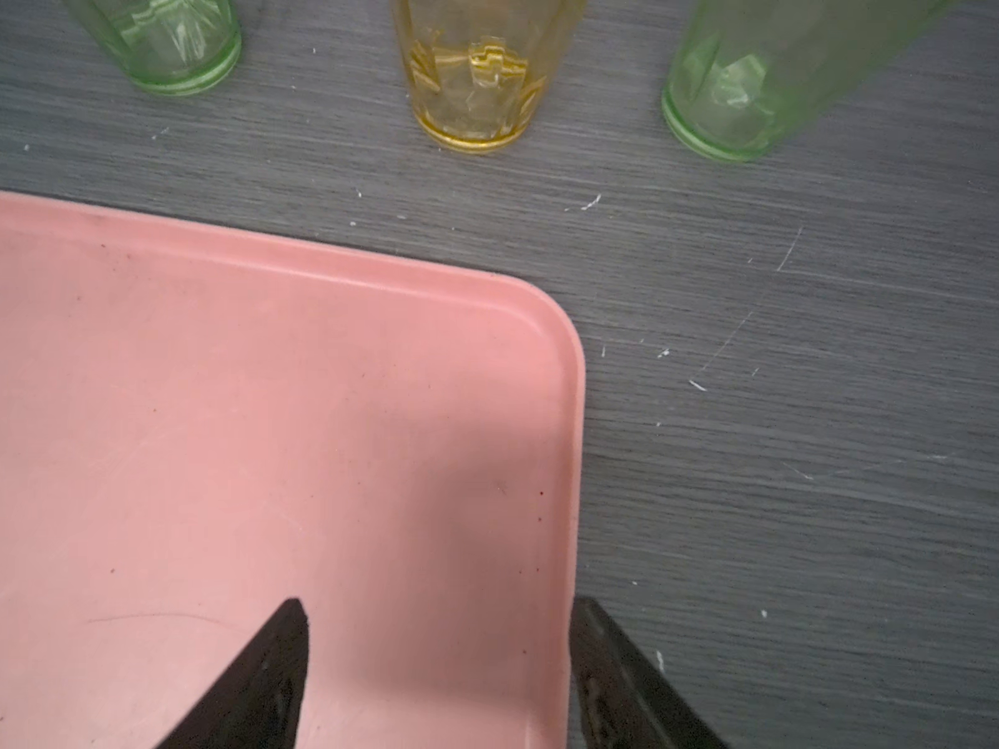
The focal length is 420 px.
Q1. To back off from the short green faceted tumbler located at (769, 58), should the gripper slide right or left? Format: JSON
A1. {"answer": "left"}

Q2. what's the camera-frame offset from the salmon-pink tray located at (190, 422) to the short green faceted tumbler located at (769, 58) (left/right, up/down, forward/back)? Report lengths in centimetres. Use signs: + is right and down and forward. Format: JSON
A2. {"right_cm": 21.7, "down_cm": -12.7, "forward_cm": -0.2}

